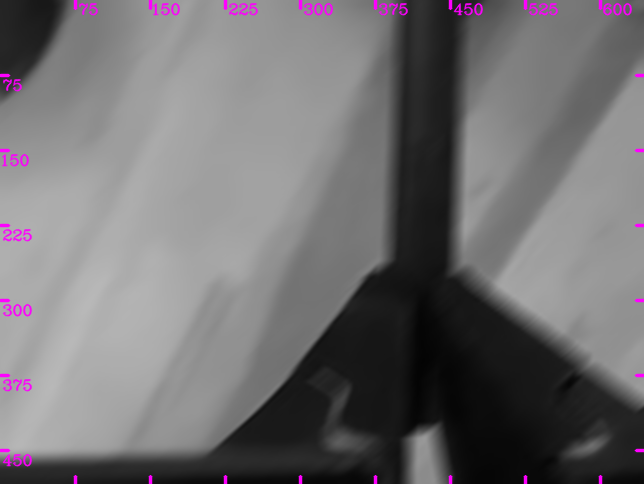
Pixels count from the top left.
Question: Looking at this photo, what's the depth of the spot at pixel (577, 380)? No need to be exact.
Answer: 7 centimetres

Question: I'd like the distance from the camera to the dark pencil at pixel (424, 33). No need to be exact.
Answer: 10 centimetres

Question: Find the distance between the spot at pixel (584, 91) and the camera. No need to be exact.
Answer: 27 centimetres

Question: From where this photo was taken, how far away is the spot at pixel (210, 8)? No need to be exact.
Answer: 29 centimetres

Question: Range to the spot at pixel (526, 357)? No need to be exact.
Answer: 8 centimetres

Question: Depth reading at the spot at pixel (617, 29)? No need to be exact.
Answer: 26 centimetres

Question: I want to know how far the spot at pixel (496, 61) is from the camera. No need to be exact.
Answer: 28 centimetres

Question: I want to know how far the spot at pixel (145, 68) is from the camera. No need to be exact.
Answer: 30 centimetres

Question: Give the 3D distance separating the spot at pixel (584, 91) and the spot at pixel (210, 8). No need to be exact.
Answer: 15 centimetres

